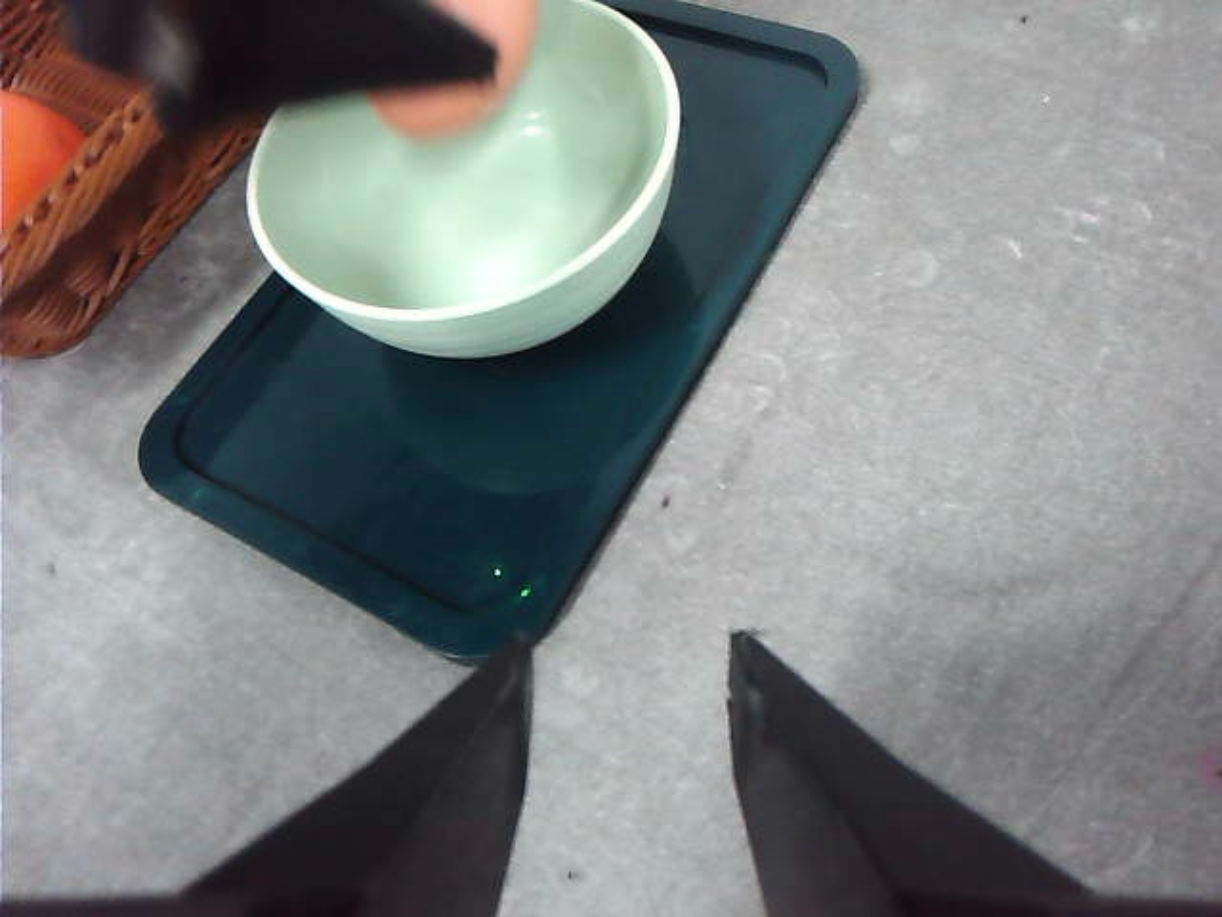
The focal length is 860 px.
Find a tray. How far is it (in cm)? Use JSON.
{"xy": [573, 459], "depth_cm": 27.2}
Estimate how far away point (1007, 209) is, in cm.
29.4
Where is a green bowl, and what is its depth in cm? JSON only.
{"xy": [487, 230], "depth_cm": 31.1}
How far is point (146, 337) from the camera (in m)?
0.324
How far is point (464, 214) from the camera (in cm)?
31.2
